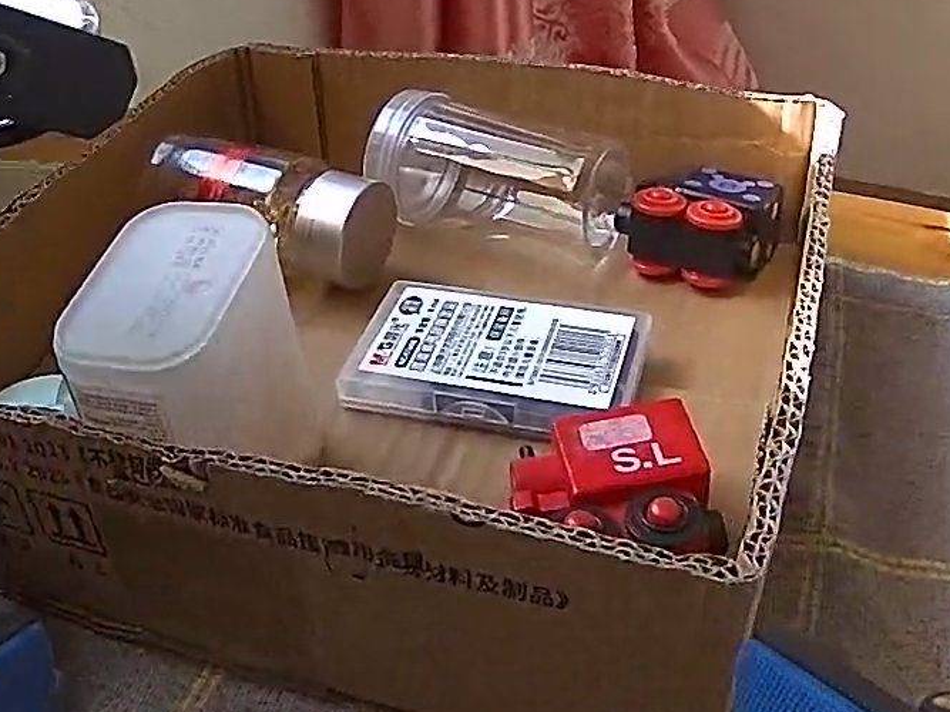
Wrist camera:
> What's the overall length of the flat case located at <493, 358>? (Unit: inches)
I'd say 3.5 in.
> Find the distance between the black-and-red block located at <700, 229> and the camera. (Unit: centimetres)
Depth: 36.3 cm.
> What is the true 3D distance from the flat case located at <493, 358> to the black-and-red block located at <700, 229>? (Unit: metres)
My estimate is 0.098 m.
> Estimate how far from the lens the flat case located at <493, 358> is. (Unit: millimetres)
Its depth is about 324 mm.
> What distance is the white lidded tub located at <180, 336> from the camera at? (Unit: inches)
It's about 9.3 in away.
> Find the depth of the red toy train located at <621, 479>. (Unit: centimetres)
Close to 25.9 cm.
